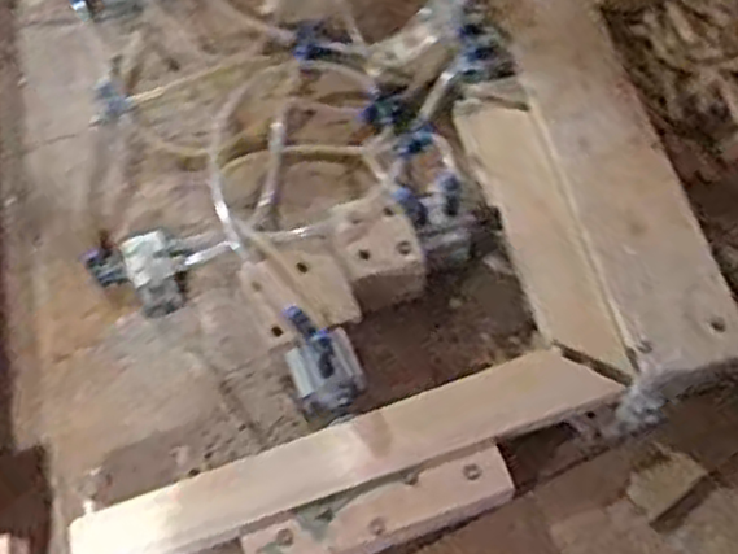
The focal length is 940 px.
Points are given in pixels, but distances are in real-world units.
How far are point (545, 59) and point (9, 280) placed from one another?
1.813ft

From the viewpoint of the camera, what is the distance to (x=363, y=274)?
2.612 ft

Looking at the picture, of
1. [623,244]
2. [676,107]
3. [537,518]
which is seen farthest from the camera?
[676,107]

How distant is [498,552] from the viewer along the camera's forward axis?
73.4cm

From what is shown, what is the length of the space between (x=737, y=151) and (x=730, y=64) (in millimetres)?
99

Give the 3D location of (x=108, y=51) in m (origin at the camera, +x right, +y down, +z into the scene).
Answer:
(-0.273, -0.237, 0.990)

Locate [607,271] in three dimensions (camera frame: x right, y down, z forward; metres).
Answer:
(0.204, -0.004, 0.804)

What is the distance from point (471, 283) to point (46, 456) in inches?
15.63

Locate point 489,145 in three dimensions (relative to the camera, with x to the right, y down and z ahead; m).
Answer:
(0.113, -0.123, 0.884)

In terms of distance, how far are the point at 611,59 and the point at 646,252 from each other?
0.712 feet

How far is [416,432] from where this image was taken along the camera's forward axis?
2.472ft

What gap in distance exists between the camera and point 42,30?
1.018 metres

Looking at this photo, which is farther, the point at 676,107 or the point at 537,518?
the point at 676,107

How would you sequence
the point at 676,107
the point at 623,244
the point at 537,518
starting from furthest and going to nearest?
the point at 676,107, the point at 623,244, the point at 537,518

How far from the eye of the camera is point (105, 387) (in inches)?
32.66

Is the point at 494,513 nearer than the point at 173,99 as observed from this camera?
Yes

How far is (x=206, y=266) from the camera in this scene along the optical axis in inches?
34.63

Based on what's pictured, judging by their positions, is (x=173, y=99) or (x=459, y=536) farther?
(x=173, y=99)

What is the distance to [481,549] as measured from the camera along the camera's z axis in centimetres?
73.7

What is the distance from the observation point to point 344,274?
2.608ft

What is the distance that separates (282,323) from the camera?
0.768m

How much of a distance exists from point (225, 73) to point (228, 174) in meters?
0.116

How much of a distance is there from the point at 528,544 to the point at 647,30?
0.519m
